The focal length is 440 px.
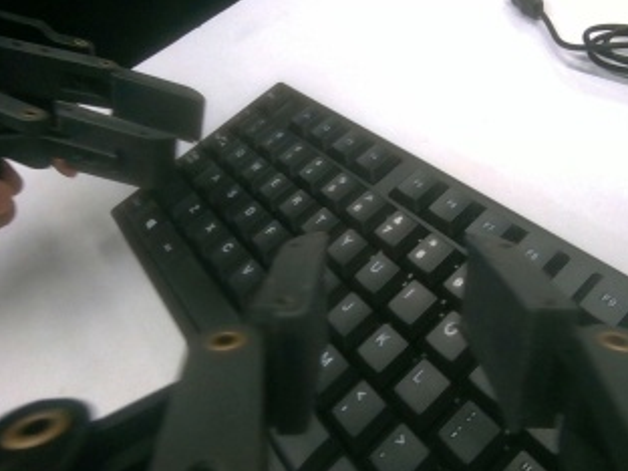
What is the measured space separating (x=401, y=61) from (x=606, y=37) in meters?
0.118

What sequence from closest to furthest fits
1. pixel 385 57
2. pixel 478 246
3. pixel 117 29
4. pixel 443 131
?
pixel 478 246, pixel 443 131, pixel 385 57, pixel 117 29

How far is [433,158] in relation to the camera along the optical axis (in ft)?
0.727

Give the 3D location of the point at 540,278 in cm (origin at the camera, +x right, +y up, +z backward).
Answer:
(4.1, -0.8, -7.5)

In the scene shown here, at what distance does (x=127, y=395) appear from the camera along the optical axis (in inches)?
7.76

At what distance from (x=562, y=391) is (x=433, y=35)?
278mm

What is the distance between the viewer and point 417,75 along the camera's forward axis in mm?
268

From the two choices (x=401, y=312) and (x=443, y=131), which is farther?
(x=443, y=131)

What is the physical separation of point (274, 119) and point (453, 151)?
0.341 ft

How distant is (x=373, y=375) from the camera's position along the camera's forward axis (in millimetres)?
145

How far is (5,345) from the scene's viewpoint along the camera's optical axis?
9.53 inches

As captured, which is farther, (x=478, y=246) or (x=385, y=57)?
(x=385, y=57)

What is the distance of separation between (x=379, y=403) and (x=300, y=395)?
7.1 cm

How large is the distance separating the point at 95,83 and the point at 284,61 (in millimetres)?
154

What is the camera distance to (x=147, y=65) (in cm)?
40.3

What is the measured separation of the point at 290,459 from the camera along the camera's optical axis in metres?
0.138

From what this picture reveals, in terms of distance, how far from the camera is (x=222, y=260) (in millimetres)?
200

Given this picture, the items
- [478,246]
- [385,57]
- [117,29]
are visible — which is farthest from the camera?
[117,29]

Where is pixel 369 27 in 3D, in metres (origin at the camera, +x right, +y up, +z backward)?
(0.042, 0.155, -0.322)

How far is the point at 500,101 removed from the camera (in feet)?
0.755

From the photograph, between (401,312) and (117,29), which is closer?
(401,312)

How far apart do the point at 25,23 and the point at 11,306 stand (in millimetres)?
149

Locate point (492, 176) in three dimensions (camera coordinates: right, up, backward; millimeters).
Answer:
(86, 29, -202)
